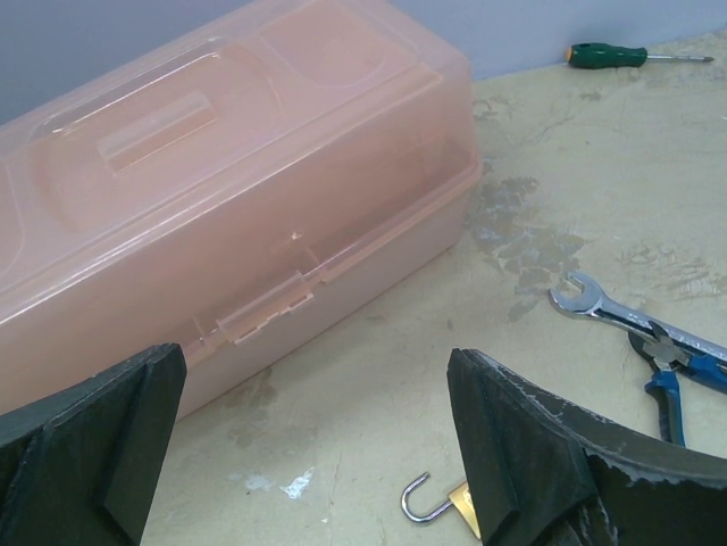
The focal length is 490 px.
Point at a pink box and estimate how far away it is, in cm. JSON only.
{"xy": [193, 209], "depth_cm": 28.7}
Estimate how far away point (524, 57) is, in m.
0.603
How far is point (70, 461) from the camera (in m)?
0.085
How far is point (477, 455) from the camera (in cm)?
11.8
